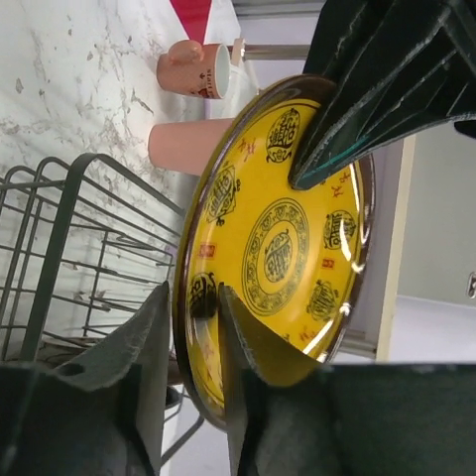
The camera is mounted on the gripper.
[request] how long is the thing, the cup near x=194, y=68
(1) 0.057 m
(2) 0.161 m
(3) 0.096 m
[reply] (3)
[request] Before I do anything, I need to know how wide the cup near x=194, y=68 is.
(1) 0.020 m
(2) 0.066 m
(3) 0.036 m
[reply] (2)
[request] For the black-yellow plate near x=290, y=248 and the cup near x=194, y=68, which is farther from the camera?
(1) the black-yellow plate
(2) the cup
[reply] (2)
